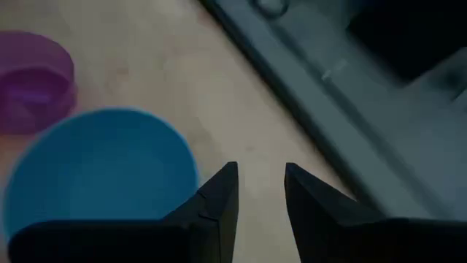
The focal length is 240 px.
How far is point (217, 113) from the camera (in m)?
0.344
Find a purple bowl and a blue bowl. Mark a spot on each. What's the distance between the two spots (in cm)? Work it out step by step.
Purple bowl: at (38, 90), depth ≈ 28.6 cm
Blue bowl: at (107, 169), depth ≈ 25.2 cm
Offset across the image ≈ 13.8 cm
Depth offset = 28.6 − 25.2 = 3.4 cm
Total distance = √(offset across the image² + depth offset²) = √(13.8² + 3.4²) = 14.2 cm
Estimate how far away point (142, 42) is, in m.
0.360
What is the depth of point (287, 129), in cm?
36.6
